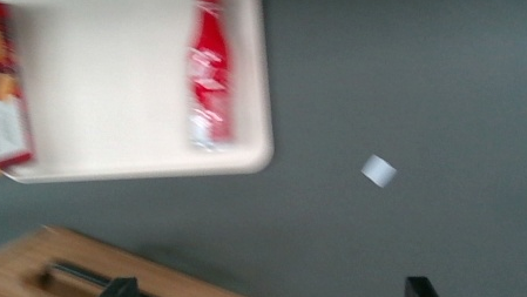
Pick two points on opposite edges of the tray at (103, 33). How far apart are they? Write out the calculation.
Actual span ≈ 32.4 cm
Opposite edges: (24, 83), (264, 59)
Span in the image = √((264 − 24)² + (83 − 59)²) = 241 px
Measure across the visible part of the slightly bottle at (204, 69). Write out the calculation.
Actual span ≈ 5.0 cm
Opposite edges: (187, 70), (230, 68)
Span in the image = √((230 − 187)² + (70 − 68)²) = 43 px
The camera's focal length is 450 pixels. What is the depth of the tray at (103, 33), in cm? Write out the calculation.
Depth = focal length × actual span / span in the image = 450 × 32.4 / 241 = 60.5 cm
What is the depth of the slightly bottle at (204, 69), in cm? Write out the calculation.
Depth = focal length × actual span / span in the image = 450 × 5.0 / 43 = 52.3 cm
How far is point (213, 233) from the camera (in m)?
0.608
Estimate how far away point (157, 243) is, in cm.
61.7
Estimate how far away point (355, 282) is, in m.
0.600
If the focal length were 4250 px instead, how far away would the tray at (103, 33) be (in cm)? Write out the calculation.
Depth = focal length × actual span / span in the image = 4250 × 32.4 / 241 = 571.4 cm
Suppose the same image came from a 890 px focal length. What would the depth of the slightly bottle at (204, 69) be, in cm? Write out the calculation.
Depth = focal length × actual span / span in the image = 890 × 5.0 / 43 = 103.5 cm
